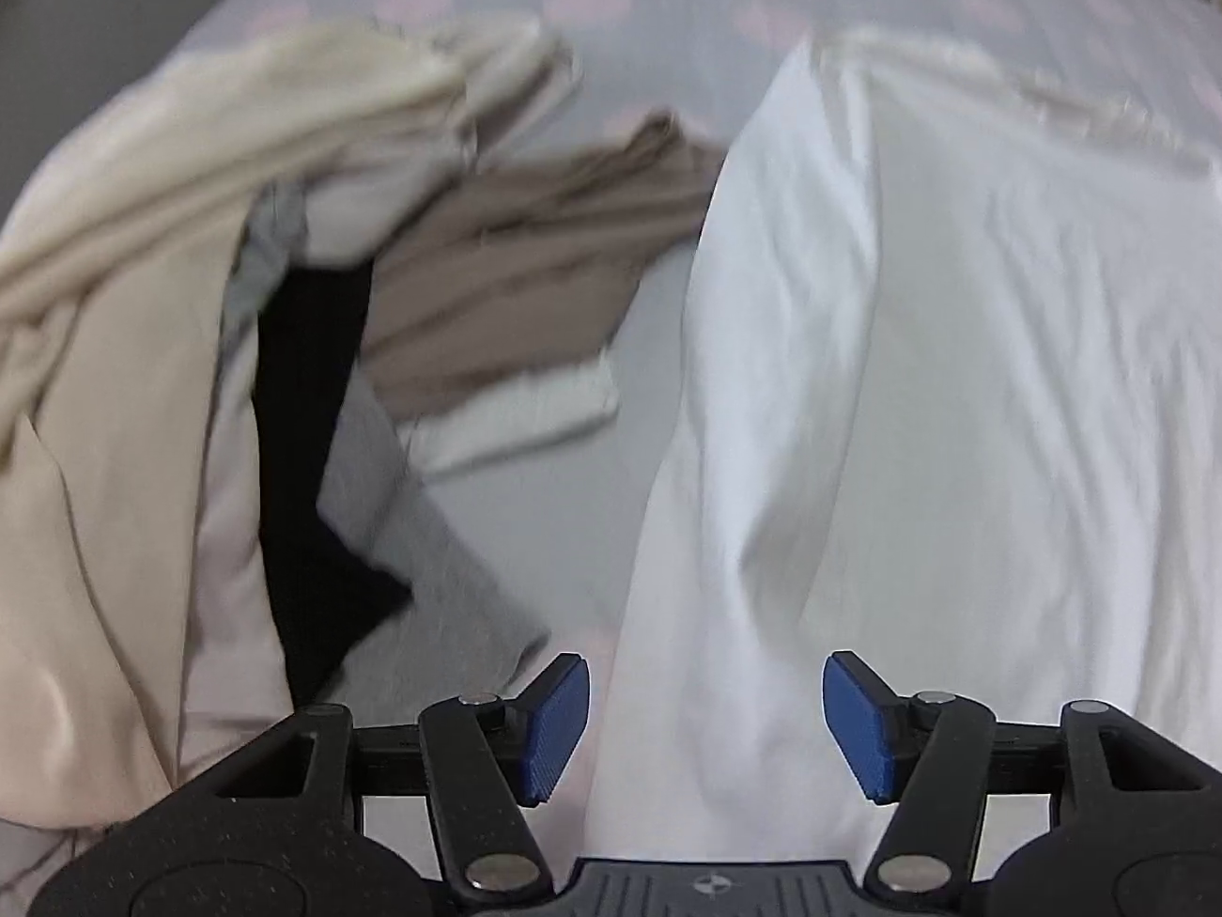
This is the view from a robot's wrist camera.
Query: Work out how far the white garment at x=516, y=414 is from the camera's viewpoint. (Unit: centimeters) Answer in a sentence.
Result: The camera is separated from the white garment at x=516, y=414 by 29.2 cm.
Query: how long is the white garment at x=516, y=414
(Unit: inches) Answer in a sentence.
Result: The physical length of the white garment at x=516, y=414 comes to roughly 3.8 in.
